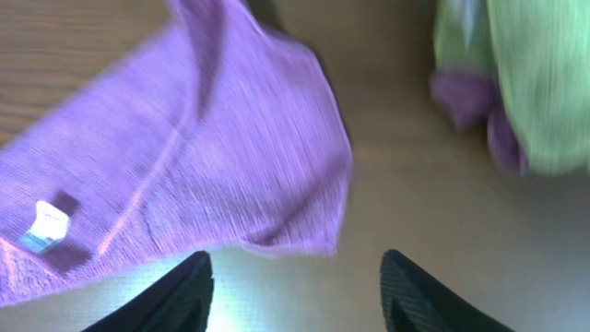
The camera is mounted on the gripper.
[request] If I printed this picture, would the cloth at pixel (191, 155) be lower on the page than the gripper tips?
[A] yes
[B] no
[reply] B
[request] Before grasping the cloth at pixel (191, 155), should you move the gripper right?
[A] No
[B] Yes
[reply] A
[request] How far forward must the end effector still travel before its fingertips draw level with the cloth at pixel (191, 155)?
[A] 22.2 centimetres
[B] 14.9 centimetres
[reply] B
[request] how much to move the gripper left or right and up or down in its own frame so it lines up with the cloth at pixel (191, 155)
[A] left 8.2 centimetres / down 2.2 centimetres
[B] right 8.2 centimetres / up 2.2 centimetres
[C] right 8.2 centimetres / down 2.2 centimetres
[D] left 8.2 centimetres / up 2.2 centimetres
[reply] A
